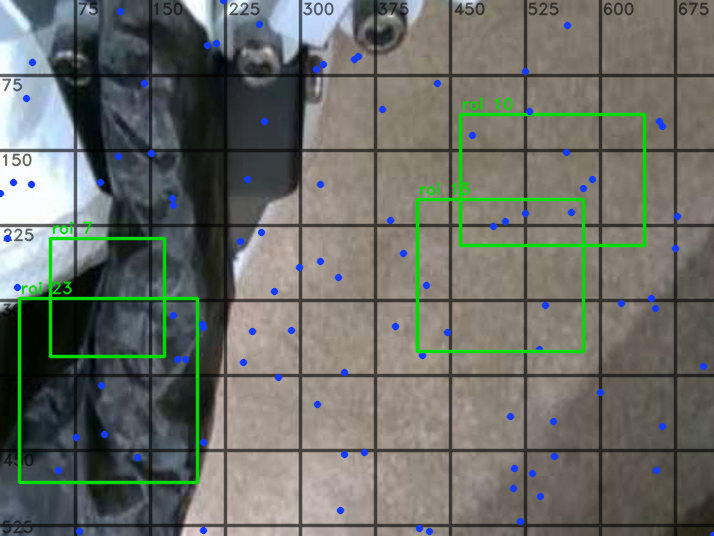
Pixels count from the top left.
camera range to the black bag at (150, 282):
0.102 m.
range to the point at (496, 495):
0.579 m.
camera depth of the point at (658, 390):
0.508 m.
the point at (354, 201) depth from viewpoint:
0.488 m.
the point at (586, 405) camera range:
0.525 m.
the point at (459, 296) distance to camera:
0.505 m.
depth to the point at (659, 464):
0.534 m.
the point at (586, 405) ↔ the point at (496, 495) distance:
0.106 m.
